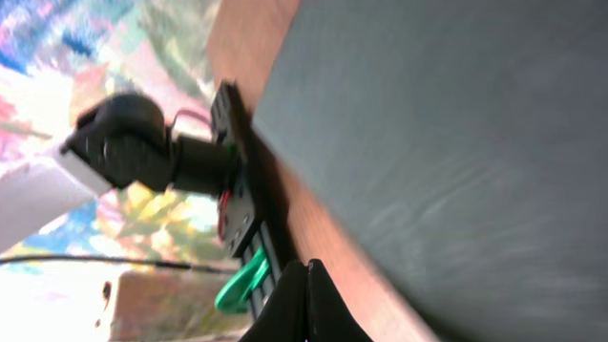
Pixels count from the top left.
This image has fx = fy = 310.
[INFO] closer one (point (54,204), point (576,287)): point (576,287)
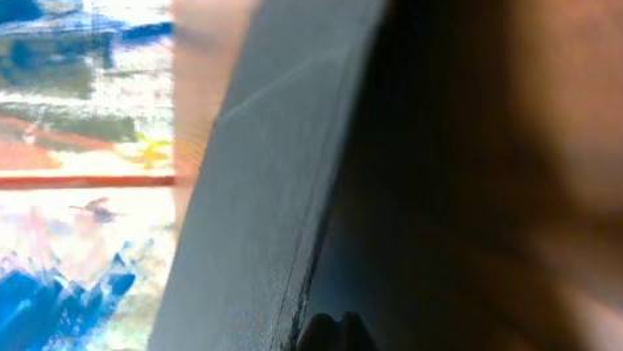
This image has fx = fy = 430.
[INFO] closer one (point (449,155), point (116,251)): point (449,155)
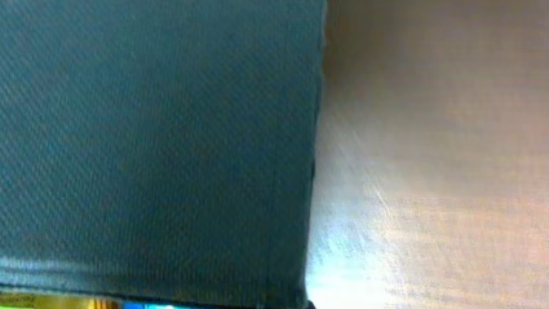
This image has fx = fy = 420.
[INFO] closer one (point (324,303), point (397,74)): point (397,74)
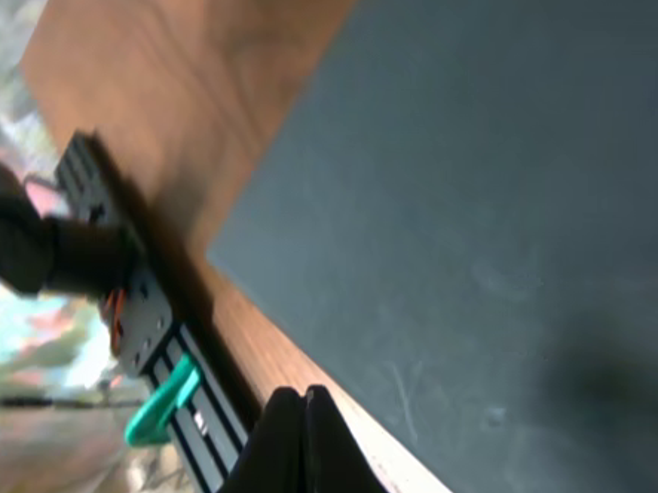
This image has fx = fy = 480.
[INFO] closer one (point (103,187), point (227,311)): point (227,311)
